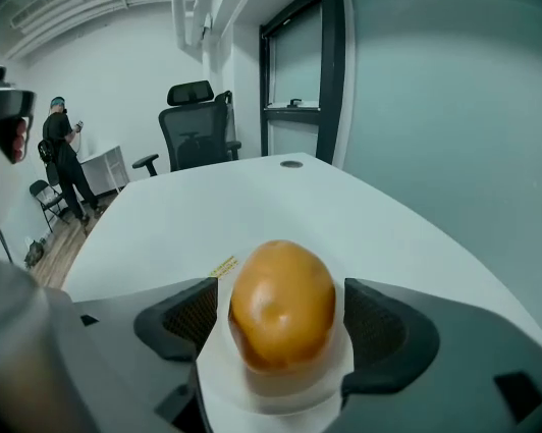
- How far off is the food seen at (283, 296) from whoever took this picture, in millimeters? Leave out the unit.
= 84
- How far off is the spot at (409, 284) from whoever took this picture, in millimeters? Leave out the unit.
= 145
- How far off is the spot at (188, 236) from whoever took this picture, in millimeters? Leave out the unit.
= 225
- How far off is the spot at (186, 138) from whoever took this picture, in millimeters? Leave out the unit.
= 1004
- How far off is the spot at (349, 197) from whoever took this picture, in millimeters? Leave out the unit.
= 304
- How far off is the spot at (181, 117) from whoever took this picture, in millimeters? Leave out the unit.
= 931
